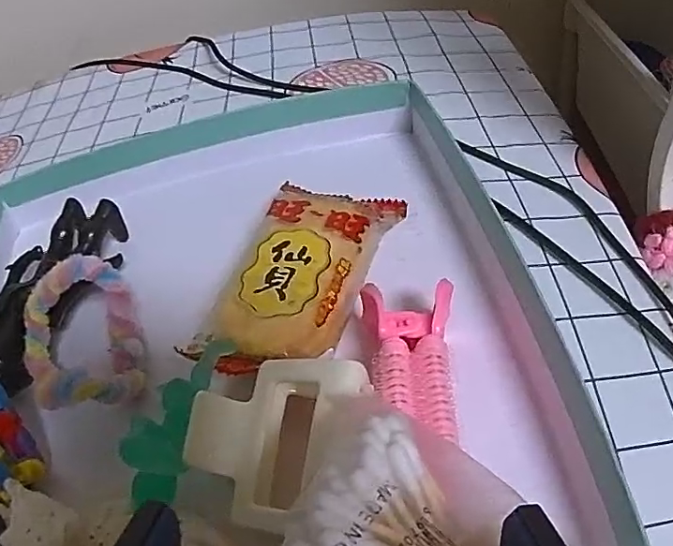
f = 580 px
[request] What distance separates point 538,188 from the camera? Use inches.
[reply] 10 in
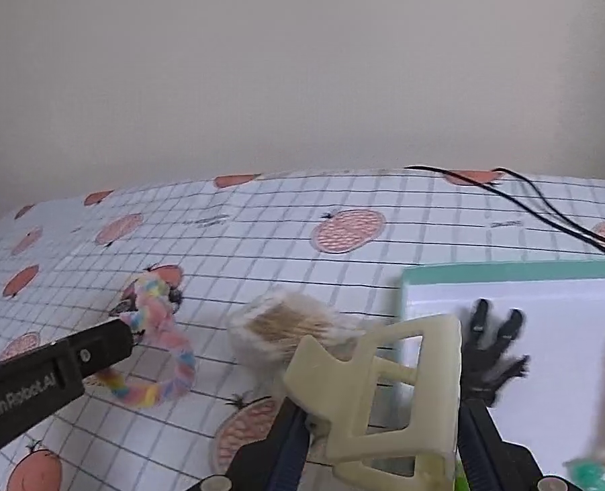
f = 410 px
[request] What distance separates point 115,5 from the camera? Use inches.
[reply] 19 in
